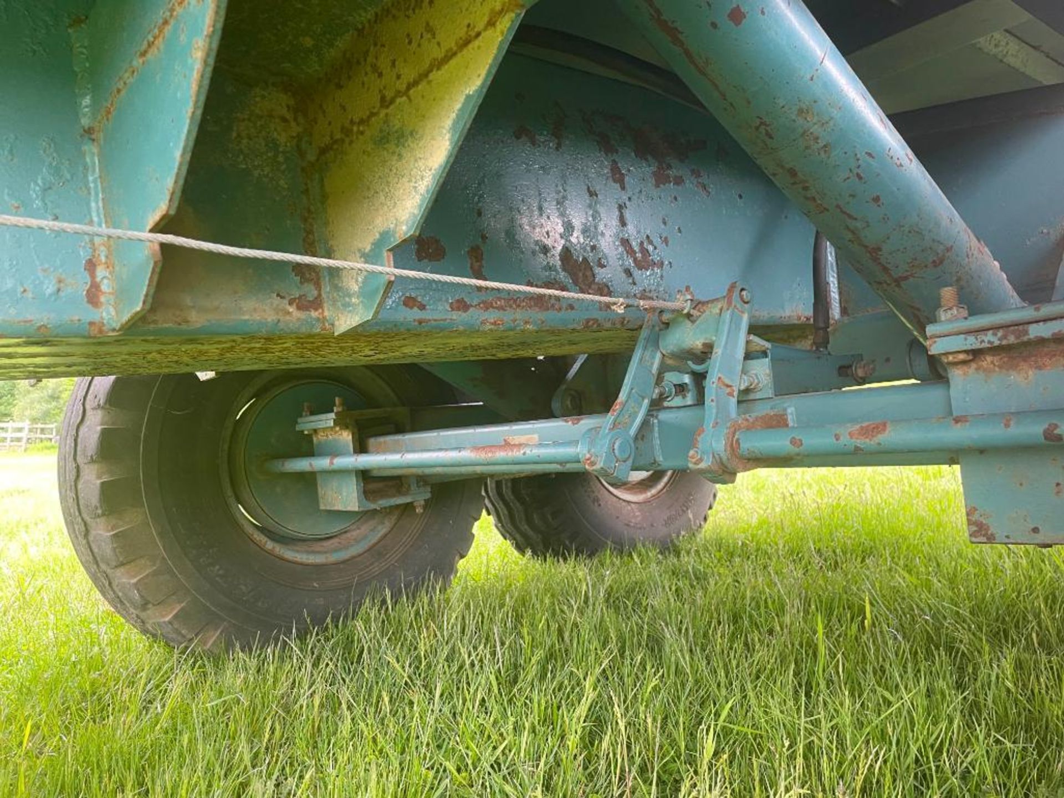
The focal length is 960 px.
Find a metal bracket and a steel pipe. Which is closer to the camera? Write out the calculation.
Metal bracket: at (721, 387), depth ≈ 159.2 cm
Steel pipe: at (430, 460), depth ≈ 191.4 cm
Compare the depths: 159.2 < 191.4
Answer: metal bracket
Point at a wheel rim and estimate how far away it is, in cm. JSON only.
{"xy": [291, 494], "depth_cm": 227.1}
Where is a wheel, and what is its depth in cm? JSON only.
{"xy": [235, 514], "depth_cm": 214.8}
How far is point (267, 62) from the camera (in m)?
1.44
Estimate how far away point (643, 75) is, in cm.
184.8
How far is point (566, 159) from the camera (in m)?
1.77
